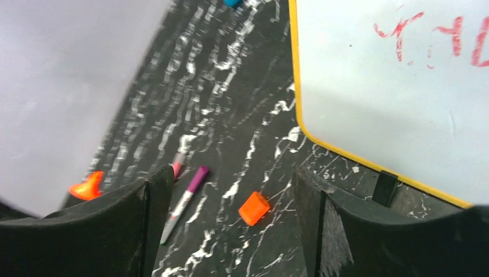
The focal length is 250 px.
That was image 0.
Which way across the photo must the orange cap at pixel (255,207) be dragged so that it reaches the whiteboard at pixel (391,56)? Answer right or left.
right

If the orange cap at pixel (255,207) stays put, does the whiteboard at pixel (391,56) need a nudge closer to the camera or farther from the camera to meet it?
farther

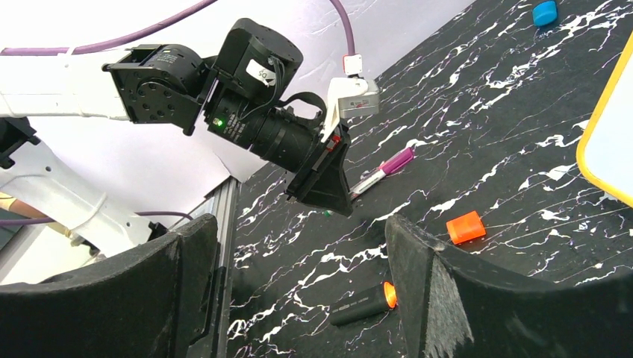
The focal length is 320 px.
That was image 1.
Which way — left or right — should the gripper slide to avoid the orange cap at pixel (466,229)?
left

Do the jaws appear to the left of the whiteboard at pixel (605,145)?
yep

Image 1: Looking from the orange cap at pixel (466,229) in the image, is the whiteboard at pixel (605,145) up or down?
up

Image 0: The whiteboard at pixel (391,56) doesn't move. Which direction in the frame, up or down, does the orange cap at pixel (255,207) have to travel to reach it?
up

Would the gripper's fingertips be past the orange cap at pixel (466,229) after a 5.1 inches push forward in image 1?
yep

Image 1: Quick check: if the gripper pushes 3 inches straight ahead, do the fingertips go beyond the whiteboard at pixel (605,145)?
nope

